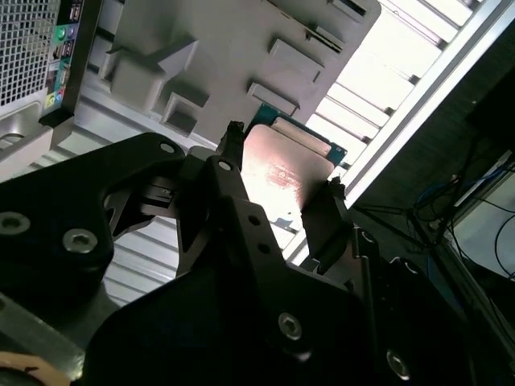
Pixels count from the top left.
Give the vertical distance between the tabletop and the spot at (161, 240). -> about 0.0 centimetres
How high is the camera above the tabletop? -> about 35.0 centimetres
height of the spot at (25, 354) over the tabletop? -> about 32.1 centimetres
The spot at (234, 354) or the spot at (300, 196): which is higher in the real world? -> the spot at (234, 354)
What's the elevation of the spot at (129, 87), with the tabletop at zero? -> about 14.1 centimetres
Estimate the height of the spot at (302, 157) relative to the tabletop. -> about 22.3 centimetres
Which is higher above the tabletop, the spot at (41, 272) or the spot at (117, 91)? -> the spot at (41, 272)
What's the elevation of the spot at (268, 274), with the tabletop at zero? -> about 30.0 centimetres
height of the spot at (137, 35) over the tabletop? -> about 0.0 centimetres
